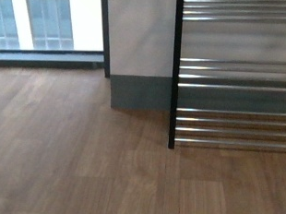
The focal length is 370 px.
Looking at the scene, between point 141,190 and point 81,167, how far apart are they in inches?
7.22

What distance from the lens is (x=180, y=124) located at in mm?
1126

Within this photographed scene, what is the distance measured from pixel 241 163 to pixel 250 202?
0.144 m

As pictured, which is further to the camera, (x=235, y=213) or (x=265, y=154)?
(x=265, y=154)

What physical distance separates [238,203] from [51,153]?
51.6cm

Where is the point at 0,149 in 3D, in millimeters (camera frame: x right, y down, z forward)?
(-413, 124, 1035)

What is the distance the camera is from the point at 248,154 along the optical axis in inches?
39.39

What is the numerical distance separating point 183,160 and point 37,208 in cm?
39.7

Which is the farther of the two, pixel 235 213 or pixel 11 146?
pixel 11 146

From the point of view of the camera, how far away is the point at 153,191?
34.30 inches

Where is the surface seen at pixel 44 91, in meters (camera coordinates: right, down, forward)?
(-0.371, -0.056, 1.381)

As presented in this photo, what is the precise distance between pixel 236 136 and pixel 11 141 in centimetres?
66.4

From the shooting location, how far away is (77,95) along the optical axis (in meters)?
1.351

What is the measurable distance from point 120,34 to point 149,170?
1.305ft

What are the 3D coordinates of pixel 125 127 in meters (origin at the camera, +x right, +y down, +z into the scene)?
(-0.056, 0.065, 1.132)

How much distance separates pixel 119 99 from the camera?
1.186m

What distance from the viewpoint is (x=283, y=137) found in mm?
1077

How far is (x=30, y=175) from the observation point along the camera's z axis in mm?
922

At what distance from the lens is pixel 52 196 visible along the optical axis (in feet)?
2.794

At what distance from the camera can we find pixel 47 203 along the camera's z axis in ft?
2.717
